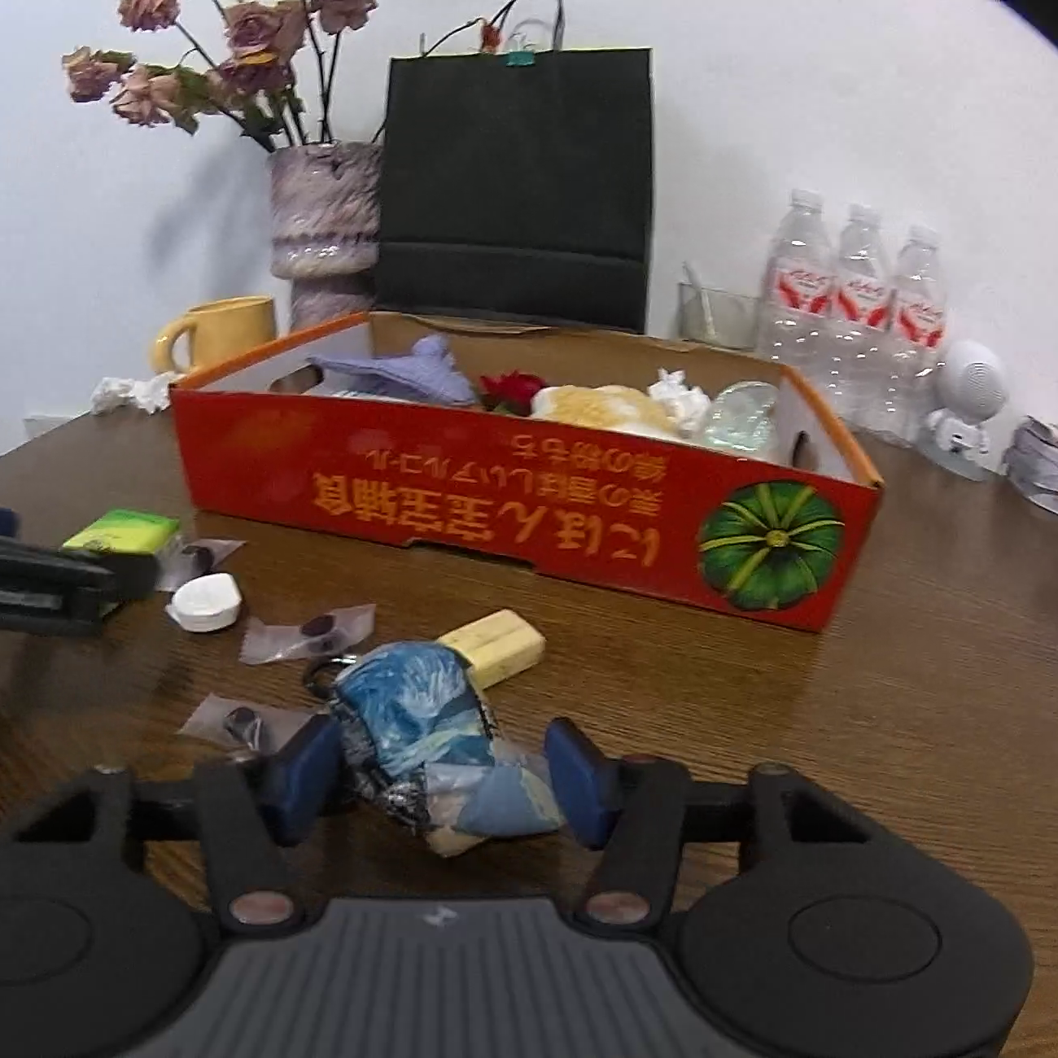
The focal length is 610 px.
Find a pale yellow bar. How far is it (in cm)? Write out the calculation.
Location: (499, 644)
Endpoints: (481, 618), (509, 679)
Size in the image = √((509 - 481)² + (679 - 618)²) = 67 px
Actual size ≈ 2.3 cm
Depth = focal length × actual size / size in the image = 610 × 2.3 / 67 = 20.9 cm
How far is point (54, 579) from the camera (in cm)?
15.0
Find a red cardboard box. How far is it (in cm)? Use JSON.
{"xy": [523, 522], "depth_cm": 24.4}
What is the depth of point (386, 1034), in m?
0.04
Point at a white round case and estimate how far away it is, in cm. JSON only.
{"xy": [206, 603], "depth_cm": 22.2}
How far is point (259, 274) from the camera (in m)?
0.70
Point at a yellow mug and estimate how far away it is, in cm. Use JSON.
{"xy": [222, 330], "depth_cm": 51.8}
